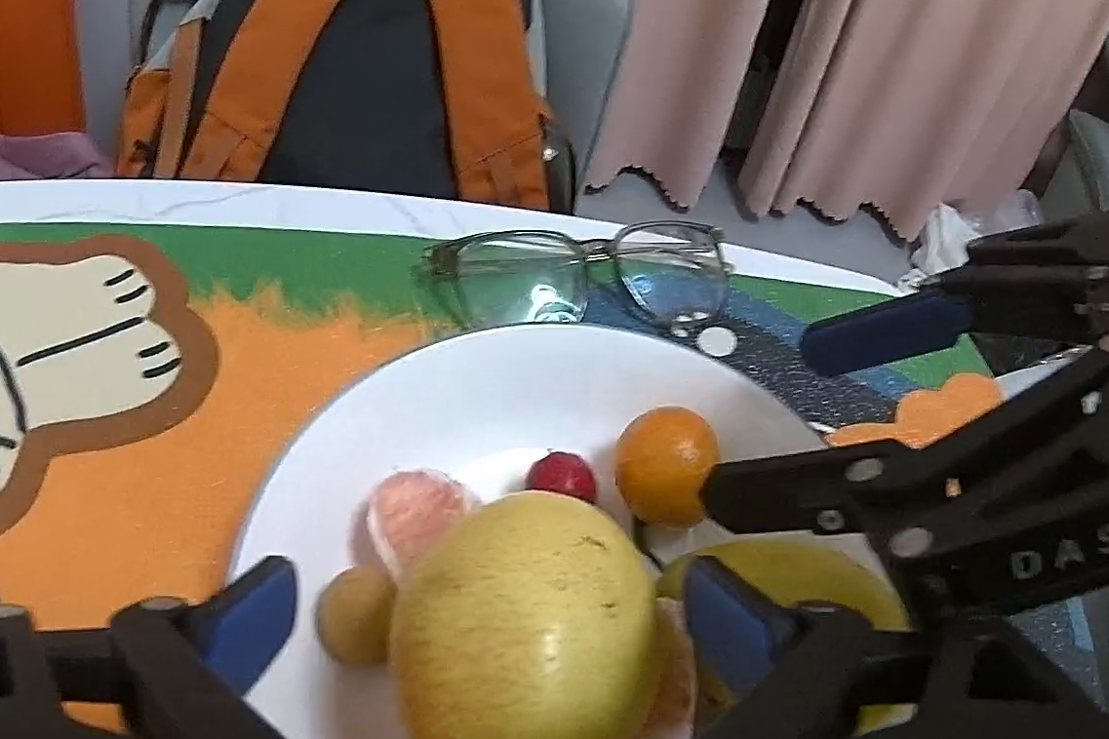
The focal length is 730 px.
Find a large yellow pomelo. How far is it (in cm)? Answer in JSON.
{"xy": [526, 623], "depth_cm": 12.1}
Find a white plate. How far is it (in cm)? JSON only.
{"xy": [501, 379], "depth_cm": 24.5}
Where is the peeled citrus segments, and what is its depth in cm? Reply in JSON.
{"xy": [418, 516], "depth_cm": 20.6}
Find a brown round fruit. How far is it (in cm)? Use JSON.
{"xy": [357, 613], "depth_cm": 19.5}
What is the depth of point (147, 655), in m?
0.081
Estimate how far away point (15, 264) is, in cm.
29.8
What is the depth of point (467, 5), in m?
0.497
